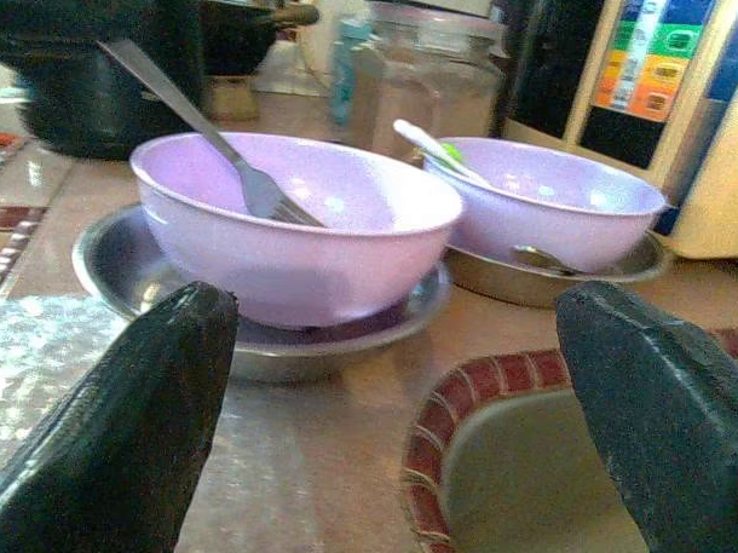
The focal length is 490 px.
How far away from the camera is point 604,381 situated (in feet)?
0.28

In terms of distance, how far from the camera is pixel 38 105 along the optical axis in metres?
0.37

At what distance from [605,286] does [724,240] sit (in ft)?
0.99

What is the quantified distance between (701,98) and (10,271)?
0.40m

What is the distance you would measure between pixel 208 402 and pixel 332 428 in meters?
0.10

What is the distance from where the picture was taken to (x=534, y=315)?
0.871ft

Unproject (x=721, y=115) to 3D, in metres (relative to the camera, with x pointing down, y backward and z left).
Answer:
(-0.097, -0.291, -0.213)

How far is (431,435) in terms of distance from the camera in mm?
181

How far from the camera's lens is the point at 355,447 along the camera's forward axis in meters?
0.17

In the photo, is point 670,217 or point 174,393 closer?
point 174,393

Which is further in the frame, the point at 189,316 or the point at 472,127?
the point at 472,127

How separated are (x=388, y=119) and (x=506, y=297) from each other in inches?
8.12

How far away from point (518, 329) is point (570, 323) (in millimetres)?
162

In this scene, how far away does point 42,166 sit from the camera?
368mm

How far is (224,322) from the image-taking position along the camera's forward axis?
87 mm

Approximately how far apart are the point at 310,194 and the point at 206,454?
0.19m

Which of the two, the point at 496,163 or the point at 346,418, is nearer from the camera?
the point at 346,418

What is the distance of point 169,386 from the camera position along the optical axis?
66 millimetres

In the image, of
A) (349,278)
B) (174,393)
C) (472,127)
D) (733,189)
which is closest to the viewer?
(174,393)

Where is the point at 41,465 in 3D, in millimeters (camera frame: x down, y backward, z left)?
(20, -52, 36)

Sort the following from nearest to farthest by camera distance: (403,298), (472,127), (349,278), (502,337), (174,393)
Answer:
(174,393) < (349,278) < (403,298) < (502,337) < (472,127)

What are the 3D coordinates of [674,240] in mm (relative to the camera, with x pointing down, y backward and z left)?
(-24, -325, -205)

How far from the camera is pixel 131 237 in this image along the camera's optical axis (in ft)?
0.73
